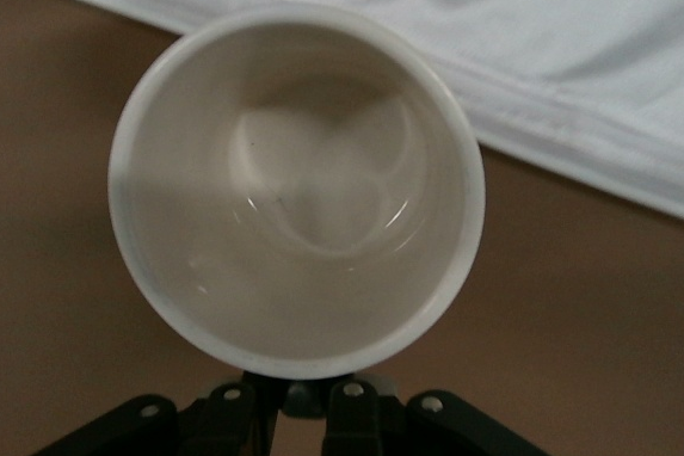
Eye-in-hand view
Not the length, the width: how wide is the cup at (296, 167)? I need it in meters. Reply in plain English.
The true width of the cup at (296, 167) is 0.096 meters.
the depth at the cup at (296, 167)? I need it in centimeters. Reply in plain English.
The estimated depth of the cup at (296, 167) from the camera is 19.8 centimeters.
